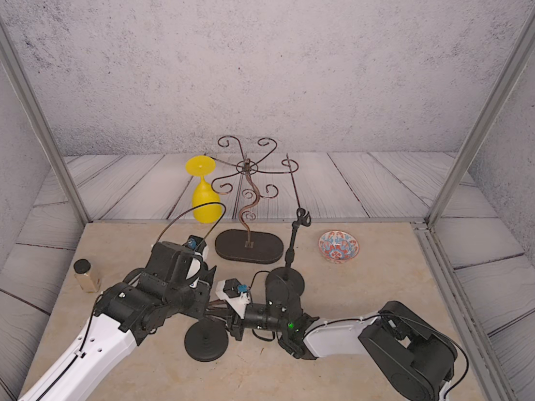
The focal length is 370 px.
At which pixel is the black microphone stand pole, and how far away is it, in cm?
(290, 250), 96.6 cm
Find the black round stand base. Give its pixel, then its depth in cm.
(285, 284), 74.2 cm
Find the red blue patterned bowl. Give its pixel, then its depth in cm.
(337, 246), 114.9 cm
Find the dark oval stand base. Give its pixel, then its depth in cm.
(266, 247), 117.0 cm
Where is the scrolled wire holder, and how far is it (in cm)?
(250, 166), 92.0 cm
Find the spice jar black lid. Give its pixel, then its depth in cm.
(81, 265), 99.9 cm
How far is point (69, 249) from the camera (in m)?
1.169
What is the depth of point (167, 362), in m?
0.921
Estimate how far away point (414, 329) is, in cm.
54.5
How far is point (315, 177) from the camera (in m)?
1.149
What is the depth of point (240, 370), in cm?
90.5
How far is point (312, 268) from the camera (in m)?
1.110
